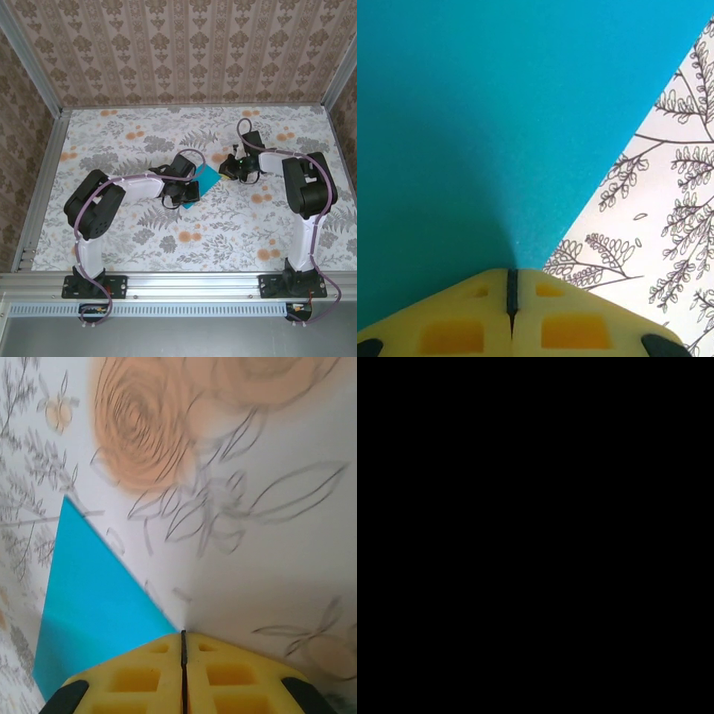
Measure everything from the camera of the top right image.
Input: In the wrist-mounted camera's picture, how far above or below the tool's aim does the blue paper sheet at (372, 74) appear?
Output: up 5.1 cm
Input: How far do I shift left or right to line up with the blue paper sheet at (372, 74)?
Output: left 2.4 cm
